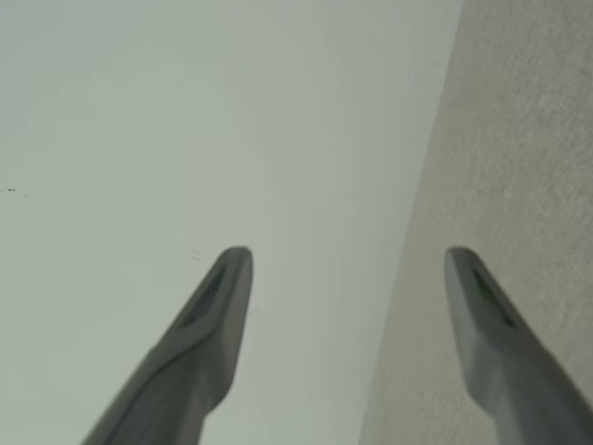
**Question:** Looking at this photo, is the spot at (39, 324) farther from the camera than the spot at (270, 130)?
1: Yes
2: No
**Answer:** 1

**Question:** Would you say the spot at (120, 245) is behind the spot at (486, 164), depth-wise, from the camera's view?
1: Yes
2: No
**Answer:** 1

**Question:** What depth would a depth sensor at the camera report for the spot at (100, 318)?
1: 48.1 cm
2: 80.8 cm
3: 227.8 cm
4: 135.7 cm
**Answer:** 2

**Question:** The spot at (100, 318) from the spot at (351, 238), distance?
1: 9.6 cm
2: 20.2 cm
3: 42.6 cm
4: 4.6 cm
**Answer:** 3

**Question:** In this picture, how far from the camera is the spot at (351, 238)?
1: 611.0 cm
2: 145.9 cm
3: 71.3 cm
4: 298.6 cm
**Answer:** 3

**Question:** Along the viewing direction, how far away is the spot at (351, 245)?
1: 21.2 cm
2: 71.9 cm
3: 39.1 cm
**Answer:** 2

